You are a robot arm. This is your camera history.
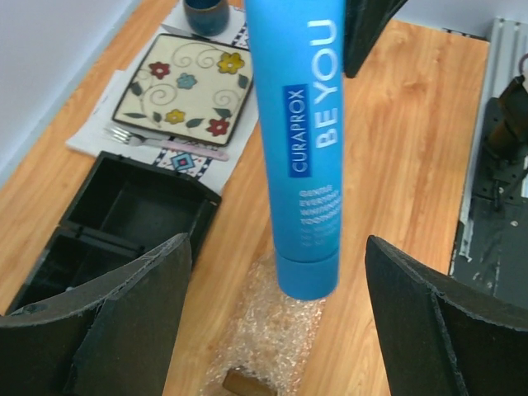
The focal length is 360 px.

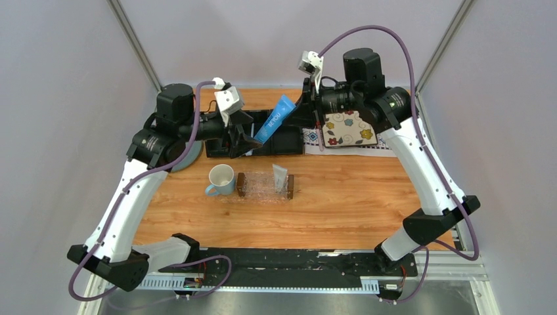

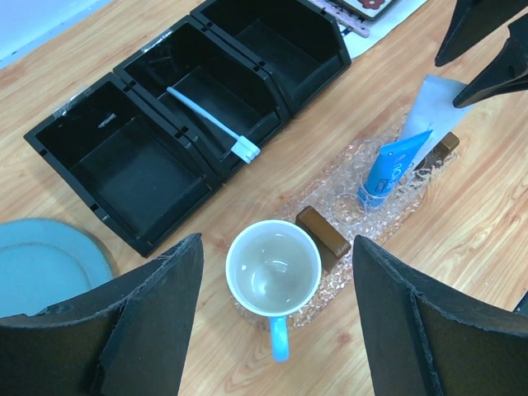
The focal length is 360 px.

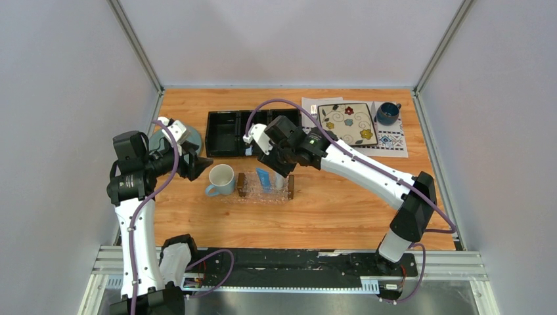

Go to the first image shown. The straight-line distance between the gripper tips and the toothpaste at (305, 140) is 48 mm.
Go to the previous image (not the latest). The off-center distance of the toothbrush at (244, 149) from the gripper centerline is 40 mm left.
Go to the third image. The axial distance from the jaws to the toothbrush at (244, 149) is 216 mm.
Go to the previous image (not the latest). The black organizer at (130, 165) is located 364 mm from the end effector's fingertips.
